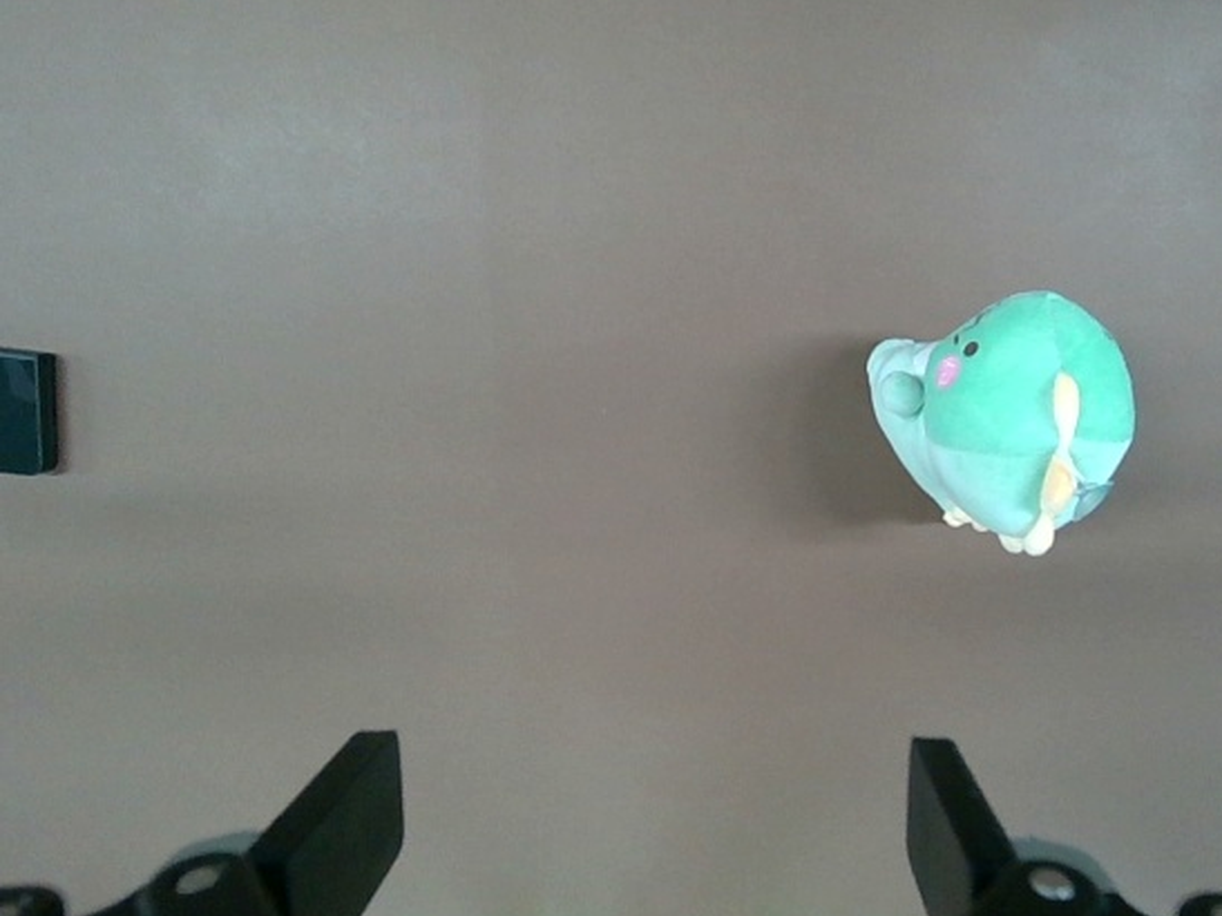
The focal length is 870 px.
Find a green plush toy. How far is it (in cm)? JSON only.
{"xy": [1010, 418], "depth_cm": 41.7}
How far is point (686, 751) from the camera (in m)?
0.642
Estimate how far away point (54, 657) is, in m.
0.626
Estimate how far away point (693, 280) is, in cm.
57.4
